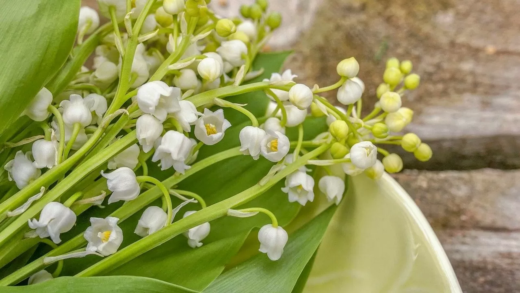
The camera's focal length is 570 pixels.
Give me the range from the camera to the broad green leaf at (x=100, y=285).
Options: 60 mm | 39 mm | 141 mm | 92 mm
92 mm
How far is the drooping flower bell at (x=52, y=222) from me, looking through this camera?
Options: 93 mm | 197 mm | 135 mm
93 mm
